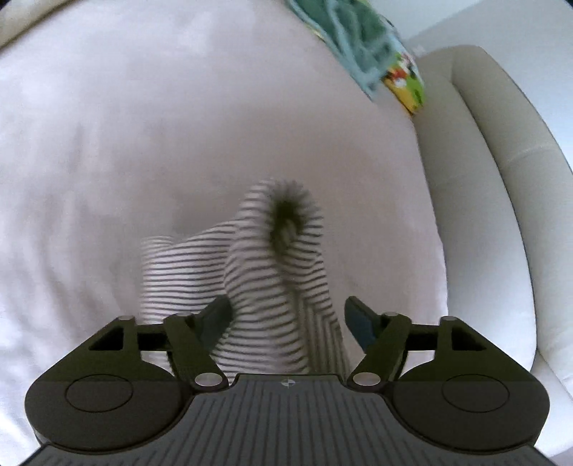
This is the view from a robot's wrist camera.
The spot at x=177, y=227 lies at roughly 218 mm from the camera.
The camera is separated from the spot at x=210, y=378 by 62 mm.
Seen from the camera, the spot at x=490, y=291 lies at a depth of 653 mm.
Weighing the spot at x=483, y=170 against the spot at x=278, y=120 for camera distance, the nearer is the spot at x=278, y=120.
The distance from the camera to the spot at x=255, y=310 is 131 mm.
